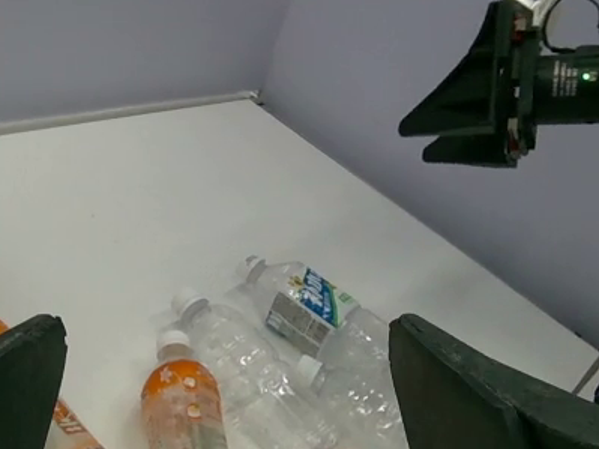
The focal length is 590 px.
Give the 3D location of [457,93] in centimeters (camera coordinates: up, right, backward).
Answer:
(10.4, 12.5, -48.9)

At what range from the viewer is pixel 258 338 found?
0.533 meters

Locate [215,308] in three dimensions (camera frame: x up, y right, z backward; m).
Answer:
(-0.080, -0.081, -0.553)

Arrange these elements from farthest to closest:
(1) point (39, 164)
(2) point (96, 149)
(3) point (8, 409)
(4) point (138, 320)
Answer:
(2) point (96, 149), (1) point (39, 164), (4) point (138, 320), (3) point (8, 409)

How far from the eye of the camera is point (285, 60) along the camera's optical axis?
1.109 meters

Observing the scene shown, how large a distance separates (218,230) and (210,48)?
41.4cm

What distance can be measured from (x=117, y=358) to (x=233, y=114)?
22.93 inches

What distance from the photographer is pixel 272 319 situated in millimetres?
611

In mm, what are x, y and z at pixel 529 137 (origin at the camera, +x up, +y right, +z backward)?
(71, 186, -500)

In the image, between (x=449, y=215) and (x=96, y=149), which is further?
(x=449, y=215)

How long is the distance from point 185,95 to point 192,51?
0.266 feet

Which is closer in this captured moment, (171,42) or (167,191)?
(167,191)

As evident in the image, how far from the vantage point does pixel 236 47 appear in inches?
41.10

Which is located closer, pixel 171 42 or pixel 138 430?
pixel 138 430

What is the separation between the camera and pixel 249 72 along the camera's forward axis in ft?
3.653

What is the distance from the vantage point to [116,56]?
865 mm

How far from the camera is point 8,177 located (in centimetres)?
67.0

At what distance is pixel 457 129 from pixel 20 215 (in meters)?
0.459

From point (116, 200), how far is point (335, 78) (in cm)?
49.8

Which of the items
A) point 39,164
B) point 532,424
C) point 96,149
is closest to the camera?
point 532,424

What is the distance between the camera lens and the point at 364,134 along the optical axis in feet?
3.388

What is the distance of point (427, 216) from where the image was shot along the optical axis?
987 mm

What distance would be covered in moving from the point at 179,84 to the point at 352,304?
57.2 cm
